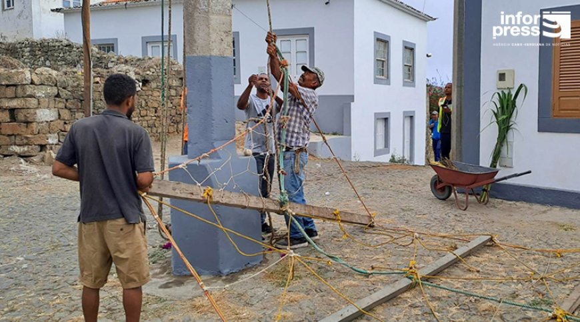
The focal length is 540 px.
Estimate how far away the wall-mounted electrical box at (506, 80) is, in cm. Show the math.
Edge pixels: (506, 69), (506, 89)
True size ≈ 30.3 cm
Size in pixels = 89 − 69 = 20 px
Distance = focal length × true size ÷ size in pixels = 540 × 30.3 ÷ 20 = 818.1 cm
